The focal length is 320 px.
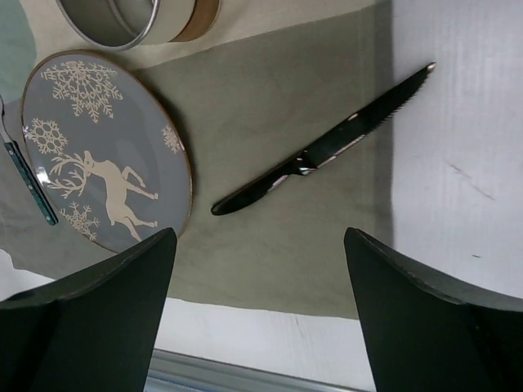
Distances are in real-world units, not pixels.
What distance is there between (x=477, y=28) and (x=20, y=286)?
69.8cm

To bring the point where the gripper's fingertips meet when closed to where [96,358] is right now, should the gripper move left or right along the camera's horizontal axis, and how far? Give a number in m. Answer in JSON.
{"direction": "left", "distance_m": 0.040}

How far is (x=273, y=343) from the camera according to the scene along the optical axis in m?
0.37

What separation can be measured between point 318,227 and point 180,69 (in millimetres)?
175

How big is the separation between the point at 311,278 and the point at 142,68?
0.793 feet

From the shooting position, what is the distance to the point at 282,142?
0.836 ft

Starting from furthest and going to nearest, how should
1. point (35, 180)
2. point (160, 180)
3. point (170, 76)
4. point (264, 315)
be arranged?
point (35, 180), point (264, 315), point (160, 180), point (170, 76)

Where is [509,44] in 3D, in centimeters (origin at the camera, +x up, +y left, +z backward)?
(9.2, -14.6, -18.6)

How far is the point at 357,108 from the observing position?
0.23m

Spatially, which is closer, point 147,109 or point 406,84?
point 406,84

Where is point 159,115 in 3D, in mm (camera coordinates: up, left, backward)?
(73, 88, -272)

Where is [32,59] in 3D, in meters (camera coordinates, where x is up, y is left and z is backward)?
(0.142, 0.231, -0.317)

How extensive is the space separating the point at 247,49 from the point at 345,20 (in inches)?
2.78

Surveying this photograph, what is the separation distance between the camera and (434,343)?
7.3 centimetres

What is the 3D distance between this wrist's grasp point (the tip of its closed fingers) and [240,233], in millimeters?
160

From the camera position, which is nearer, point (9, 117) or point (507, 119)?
point (507, 119)

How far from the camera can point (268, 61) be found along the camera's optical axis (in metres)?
0.23

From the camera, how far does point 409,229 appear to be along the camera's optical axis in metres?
0.26

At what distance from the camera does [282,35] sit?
22.3cm

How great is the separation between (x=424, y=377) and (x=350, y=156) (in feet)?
0.60

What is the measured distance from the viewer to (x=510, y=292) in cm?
24.6

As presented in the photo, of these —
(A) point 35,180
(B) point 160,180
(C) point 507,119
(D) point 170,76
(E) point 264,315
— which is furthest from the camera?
(A) point 35,180

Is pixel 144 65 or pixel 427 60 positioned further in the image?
pixel 144 65

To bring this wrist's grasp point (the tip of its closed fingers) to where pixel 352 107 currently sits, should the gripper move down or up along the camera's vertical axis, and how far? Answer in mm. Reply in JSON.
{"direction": "up", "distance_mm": 84}

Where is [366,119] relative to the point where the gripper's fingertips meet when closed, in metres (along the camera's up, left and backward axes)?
(0.075, -0.076, -0.077)

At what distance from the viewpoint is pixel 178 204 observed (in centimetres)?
31.0

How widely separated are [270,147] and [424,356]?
0.20 metres
